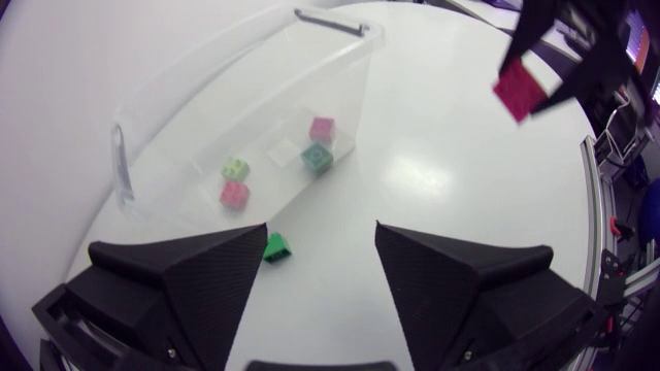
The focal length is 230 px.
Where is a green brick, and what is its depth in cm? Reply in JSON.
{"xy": [317, 156], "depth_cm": 27.4}
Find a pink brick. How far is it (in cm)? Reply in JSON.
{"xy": [234, 195], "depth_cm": 20.7}
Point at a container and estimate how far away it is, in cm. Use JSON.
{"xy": [232, 103], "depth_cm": 30.8}
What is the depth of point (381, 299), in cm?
22.3
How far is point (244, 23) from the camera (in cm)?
25.4
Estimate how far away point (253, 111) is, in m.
0.152
